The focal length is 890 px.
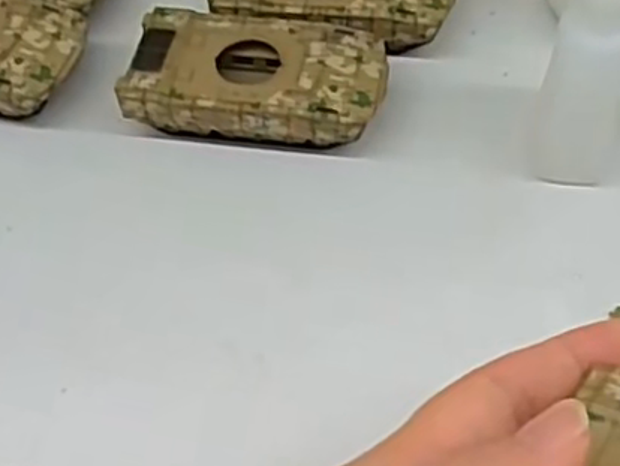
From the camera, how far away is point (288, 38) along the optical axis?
34.4 cm

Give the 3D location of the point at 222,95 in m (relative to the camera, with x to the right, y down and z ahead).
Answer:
(-0.032, -0.051, 0.330)

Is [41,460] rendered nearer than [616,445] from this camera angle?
No

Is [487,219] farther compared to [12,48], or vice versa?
[12,48]

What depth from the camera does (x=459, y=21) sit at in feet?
1.240

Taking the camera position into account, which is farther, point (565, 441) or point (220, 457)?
point (220, 457)

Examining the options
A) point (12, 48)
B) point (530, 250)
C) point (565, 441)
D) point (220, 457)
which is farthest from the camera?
point (12, 48)

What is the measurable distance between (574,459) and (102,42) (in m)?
0.277

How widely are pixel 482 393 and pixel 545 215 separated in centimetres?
12.8

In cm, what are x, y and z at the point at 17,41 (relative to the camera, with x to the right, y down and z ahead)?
(-11.4, -7.5, 35.3)

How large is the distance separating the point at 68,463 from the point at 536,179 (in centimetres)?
18.6

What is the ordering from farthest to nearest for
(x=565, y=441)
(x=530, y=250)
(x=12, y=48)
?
(x=12, y=48)
(x=530, y=250)
(x=565, y=441)

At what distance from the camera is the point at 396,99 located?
35.4 centimetres

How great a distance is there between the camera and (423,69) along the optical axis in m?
0.362

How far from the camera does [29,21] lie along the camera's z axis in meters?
0.359

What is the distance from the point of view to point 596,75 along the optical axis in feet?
0.943

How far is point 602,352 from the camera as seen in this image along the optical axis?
0.215 m

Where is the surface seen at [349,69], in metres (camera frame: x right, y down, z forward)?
(0.015, -0.062, 0.336)

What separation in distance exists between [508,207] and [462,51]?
8.2cm

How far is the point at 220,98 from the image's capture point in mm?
328

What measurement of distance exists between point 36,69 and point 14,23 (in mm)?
27

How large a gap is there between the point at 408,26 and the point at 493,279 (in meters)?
0.111

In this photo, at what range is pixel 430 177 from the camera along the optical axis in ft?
1.088
